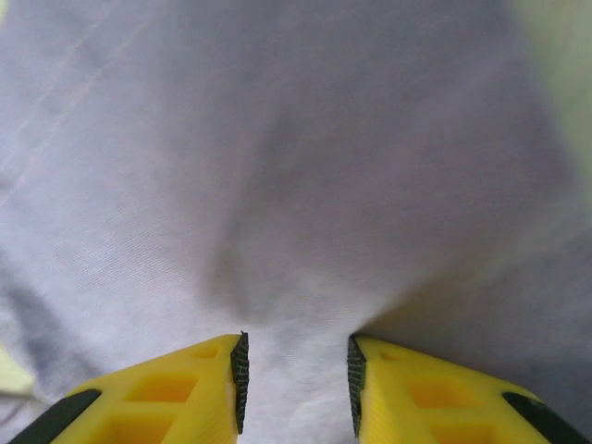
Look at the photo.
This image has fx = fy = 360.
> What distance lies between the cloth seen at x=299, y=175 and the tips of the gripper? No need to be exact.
5 cm
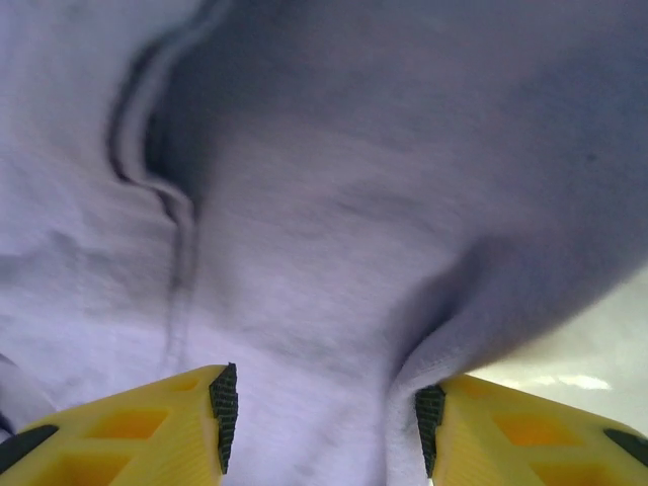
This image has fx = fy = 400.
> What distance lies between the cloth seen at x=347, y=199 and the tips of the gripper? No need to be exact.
4 cm
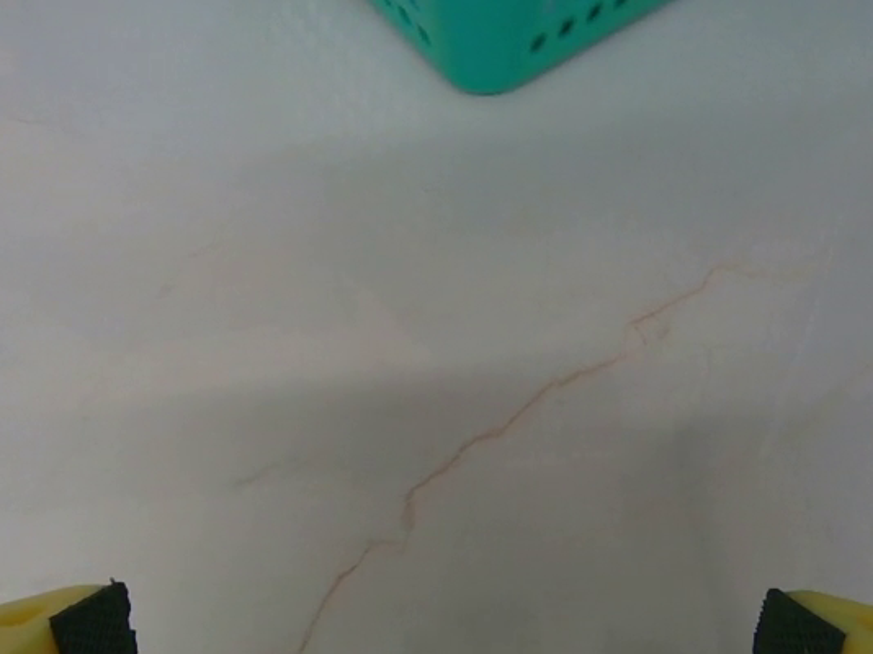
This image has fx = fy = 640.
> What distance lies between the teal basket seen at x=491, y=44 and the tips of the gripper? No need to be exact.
16 cm
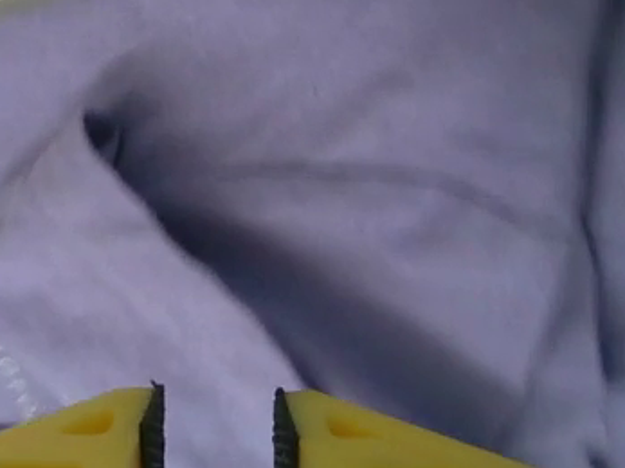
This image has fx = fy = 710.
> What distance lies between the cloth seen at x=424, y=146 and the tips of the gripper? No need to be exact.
8 cm
